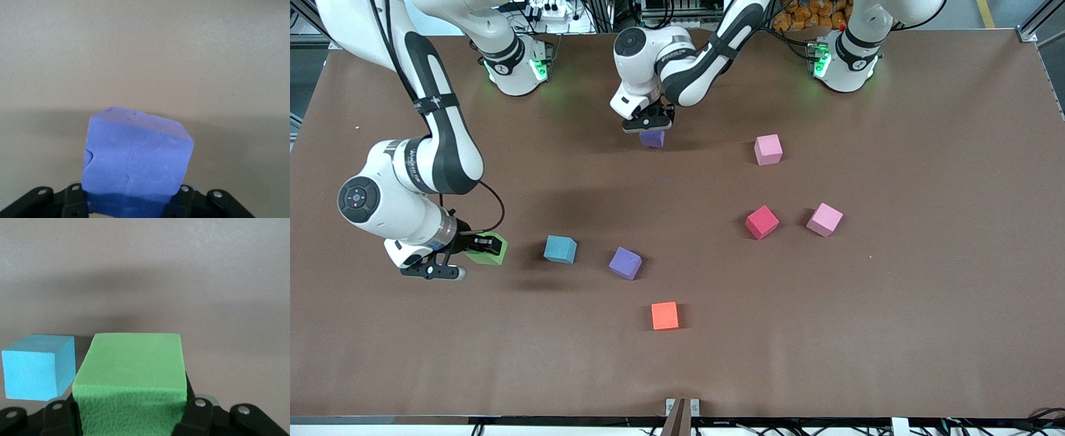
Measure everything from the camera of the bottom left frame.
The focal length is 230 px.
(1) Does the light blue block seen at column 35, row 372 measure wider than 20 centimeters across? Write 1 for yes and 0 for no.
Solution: 0
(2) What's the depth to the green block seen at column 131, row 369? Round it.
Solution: I'd estimate 13 centimeters.
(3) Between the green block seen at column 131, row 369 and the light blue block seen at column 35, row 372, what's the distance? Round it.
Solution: Straight line: 18 centimeters.
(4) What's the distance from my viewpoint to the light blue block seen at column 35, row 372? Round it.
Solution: About 26 centimeters from the camera.
